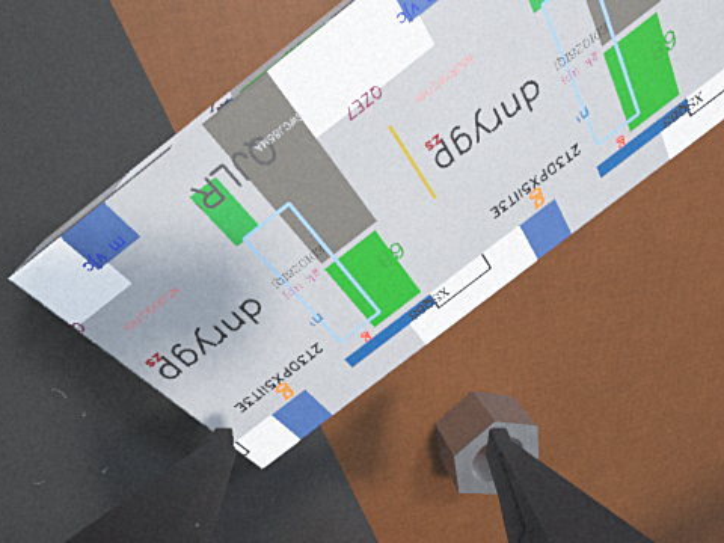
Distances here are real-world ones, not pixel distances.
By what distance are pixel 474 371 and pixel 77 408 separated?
153mm

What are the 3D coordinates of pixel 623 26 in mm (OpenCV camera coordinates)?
(72, -67, 131)

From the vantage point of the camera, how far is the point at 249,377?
145mm

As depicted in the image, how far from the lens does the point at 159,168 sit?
115mm

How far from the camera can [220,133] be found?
11.5 centimetres

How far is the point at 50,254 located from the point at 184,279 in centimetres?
3.1

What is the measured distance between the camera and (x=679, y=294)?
22.3cm

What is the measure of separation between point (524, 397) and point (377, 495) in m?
0.08

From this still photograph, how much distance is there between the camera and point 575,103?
0.448ft

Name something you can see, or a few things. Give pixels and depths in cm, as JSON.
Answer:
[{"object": "nut", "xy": [471, 433], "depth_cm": 19.8}, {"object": "box", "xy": [377, 193], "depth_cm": 13.2}]

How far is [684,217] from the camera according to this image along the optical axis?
0.20 metres

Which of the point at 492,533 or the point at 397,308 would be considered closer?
the point at 397,308

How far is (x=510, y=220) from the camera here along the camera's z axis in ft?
0.48

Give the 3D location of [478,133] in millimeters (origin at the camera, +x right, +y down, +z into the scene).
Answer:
(32, -38, 133)

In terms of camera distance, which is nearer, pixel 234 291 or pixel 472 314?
pixel 234 291

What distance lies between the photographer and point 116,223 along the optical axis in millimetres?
117

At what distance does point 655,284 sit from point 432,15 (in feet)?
0.55
